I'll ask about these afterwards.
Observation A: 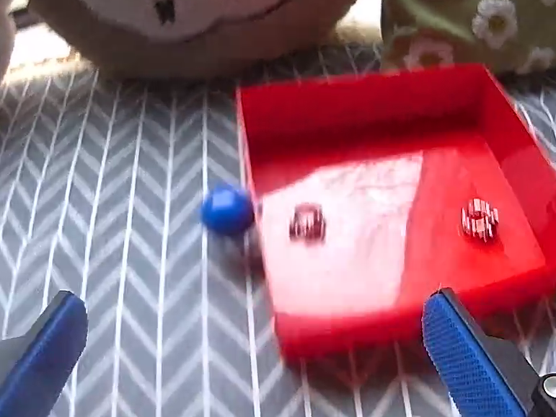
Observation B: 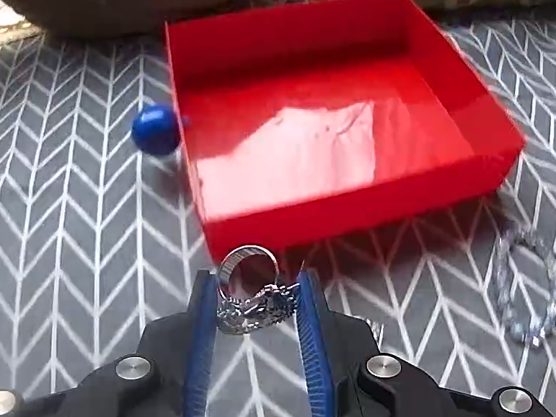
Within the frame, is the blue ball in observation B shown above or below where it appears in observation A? above
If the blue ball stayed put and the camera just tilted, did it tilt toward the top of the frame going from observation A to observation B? no
